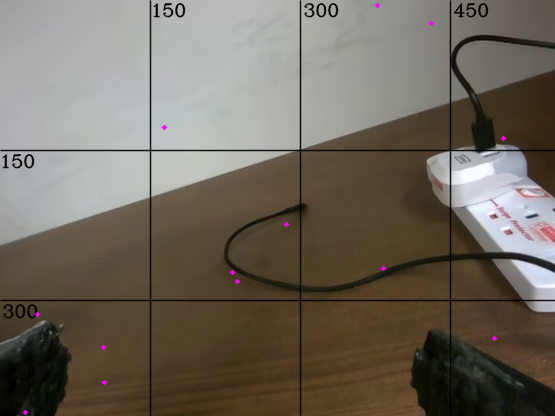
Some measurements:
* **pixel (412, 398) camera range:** 24cm.
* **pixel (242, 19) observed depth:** 52cm.
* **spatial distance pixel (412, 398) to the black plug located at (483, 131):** 22cm.
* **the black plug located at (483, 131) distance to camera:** 33cm.
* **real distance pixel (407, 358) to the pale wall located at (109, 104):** 53cm.
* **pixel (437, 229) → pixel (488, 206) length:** 5cm.
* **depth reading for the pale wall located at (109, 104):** 57cm.
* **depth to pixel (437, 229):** 37cm.
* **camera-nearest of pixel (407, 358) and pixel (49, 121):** Pixel (407, 358).
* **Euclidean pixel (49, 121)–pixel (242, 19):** 35cm.
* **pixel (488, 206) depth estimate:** 33cm.
